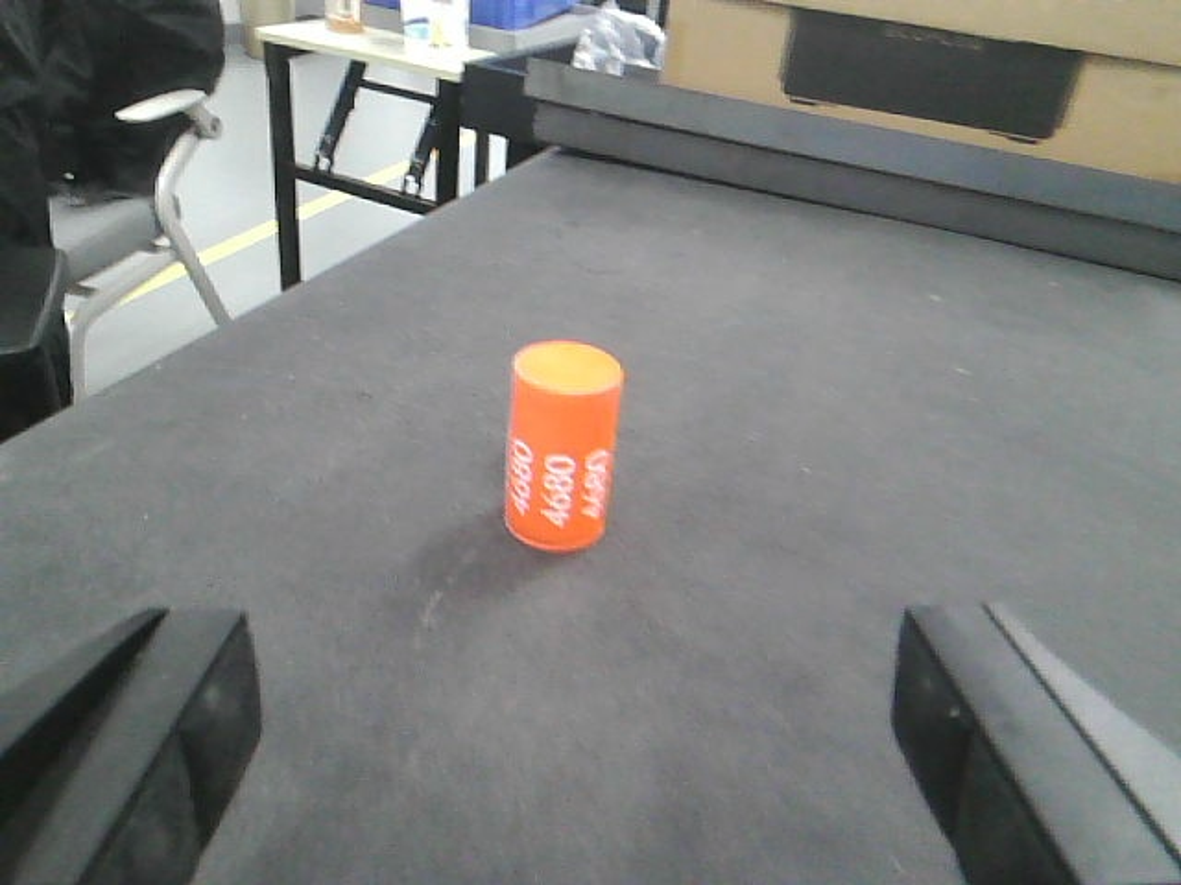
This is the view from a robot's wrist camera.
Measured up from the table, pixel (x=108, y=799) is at 18.0 centimetres.
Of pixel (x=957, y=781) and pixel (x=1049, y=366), pixel (x=957, y=781) is higher.
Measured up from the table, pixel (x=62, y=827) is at 18.2 centimetres.
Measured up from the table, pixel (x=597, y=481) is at 3.5 centimetres.
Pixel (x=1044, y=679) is 18.6 centimetres above the table.
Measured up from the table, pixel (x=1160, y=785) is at 18.9 centimetres.
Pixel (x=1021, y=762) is 18.7 centimetres above the table.
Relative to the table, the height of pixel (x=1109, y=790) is 18.9 centimetres.
